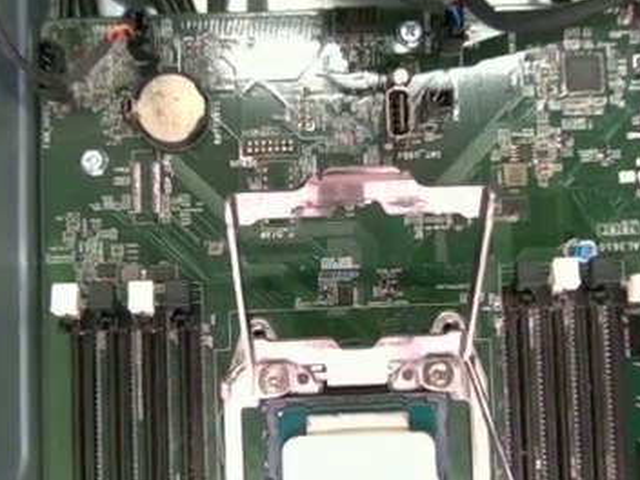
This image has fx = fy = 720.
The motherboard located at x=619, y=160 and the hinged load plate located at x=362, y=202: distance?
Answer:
I'd say 7.8 cm.
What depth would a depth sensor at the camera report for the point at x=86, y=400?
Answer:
About 20.2 cm.
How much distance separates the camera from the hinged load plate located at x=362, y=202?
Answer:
Somewhere near 21.0 cm.
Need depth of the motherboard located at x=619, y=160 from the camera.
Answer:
Close to 21.4 cm.
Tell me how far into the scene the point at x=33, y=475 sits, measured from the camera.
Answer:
The depth is 20.3 cm.
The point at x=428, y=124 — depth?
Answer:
It's 21.4 cm away.
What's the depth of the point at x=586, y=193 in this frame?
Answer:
21.3 cm.
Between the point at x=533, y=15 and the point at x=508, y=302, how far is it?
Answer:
Best guess: 8.3 cm.
